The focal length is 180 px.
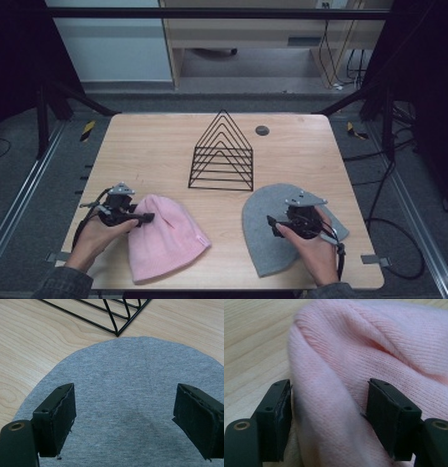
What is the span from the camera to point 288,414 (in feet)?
0.291

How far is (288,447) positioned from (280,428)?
0.039 meters

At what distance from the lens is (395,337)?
0.115 metres

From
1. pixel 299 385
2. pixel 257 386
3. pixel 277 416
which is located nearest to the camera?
pixel 277 416

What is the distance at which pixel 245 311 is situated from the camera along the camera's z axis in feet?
0.430

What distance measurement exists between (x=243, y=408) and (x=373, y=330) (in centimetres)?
9.3

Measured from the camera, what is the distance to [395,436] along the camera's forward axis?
7.7 centimetres

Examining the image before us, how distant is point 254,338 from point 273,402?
0.075 m

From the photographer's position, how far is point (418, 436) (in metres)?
0.076

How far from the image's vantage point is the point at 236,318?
0.127 meters

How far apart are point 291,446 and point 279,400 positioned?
0.042 m

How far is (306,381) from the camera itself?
89 mm

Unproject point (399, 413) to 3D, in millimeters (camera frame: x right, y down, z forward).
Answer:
(24, 12, 75)

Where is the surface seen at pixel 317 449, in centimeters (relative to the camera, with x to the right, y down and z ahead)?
(-0.8, 3.0, 8.1)

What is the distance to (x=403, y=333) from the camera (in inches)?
4.62

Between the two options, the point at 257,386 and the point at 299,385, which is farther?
the point at 257,386

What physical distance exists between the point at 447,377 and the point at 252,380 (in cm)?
13.2

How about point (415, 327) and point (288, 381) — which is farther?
point (415, 327)

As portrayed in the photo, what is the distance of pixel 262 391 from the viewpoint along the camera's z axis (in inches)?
4.52

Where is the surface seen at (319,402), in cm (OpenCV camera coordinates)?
(-0.8, 0.9, 8.4)

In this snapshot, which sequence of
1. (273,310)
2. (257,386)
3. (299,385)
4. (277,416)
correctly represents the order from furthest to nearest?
(273,310) → (257,386) → (299,385) → (277,416)

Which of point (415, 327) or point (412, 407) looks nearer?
point (412, 407)

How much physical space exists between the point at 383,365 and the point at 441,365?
41 millimetres
